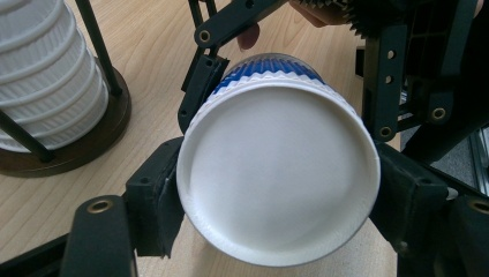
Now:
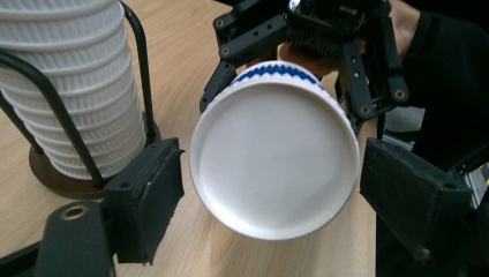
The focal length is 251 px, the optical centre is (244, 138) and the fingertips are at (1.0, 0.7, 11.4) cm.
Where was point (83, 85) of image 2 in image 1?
out of view
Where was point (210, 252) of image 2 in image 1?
[192, 241]
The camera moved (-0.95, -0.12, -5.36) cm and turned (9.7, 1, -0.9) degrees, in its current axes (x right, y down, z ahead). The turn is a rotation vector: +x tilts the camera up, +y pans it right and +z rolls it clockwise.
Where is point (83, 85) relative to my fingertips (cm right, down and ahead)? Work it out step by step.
Same point in image 1: out of view, so can't triangulate
Estimated depth: about 14.5 cm
Right of the camera = (x - centre x) * depth / focal length = (83 - 244) * 14.5 / 251 = -9.3 cm
Down from the camera = (y - centre y) * depth / focal length = (85 - 138) * 14.5 / 251 = -3.1 cm
From the fingertips = (right, down, depth) - fingertips = (-9.3, -3.1, 14.5) - (1.0, 0.7, 11.4) = (-10.3, -3.8, 3.1) cm
Between the fingers? no
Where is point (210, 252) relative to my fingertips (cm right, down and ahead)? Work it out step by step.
Same point in image 1: (192, 241)
Lens distortion: small
Corrected for the turn = (192, 241) rotated by (-9.7, -1, 0.9) degrees = (180, 294)
Parallax in y = 294 - 252 = 42 px
Pixels from centre = 294 - 138 = 156 px
Depth = (focal length * move down - pixels from centre * move ahead) / parallax = (251 * (-0.12) - 156 * (-5.36)) / 42 = (-30.12 - (-836.16)) / 42 = 806.04 / 42 = 19.2 cm
Right of the camera = (x - centre x) * depth / focal length = (210 - 244) * 19.2 / 251 = -2.6 cm
Down from the camera = (y - centre y) * depth / focal length = (252 - 138) * 19.2 / 251 = 8.7 cm
From the fingertips = (right, down, depth) - fingertips = (-2.6, 8.7, 19.2) - (1.0, 0.7, 11.4) = (-3.6, 8.0, 7.8) cm
Between the fingers? no
